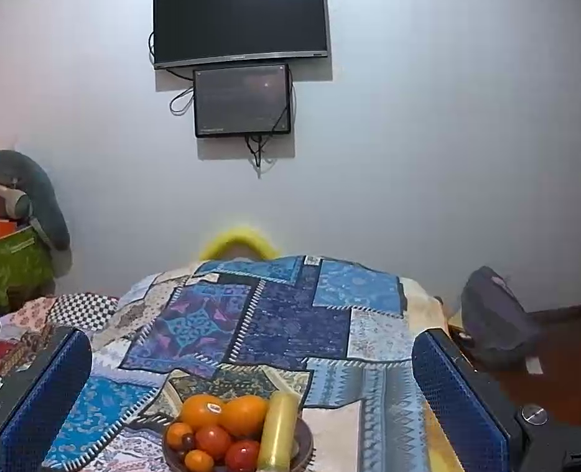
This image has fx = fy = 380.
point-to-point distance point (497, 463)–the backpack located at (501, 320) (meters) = 1.68
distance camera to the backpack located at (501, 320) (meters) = 1.47
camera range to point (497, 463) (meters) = 0.07
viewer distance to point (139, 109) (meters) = 1.54
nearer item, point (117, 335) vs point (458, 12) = point (117, 335)
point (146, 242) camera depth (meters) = 1.69
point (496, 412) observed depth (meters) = 0.08
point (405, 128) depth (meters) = 1.53
